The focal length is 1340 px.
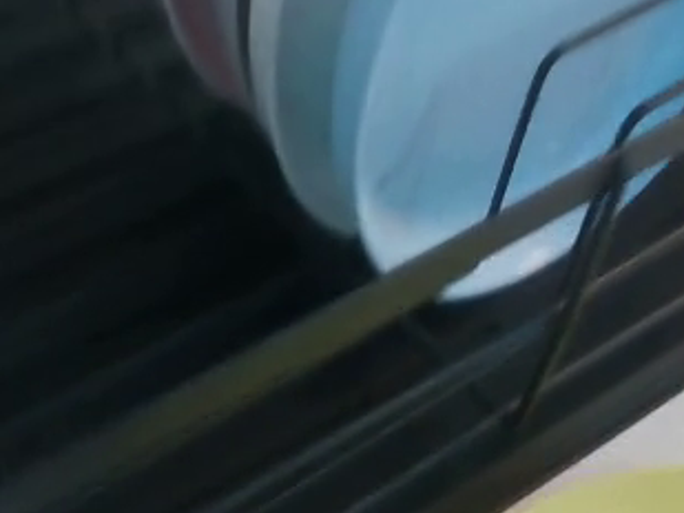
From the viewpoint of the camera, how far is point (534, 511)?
0.361m

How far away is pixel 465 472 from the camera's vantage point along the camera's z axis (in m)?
0.369

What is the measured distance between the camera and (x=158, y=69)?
0.488 m

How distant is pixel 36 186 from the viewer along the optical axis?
0.446 m

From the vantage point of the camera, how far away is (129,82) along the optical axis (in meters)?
0.484

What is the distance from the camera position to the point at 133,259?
42.2cm

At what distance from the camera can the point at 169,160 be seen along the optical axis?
0.454 metres

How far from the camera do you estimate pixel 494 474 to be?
37.2 cm

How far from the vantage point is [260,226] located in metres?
0.432
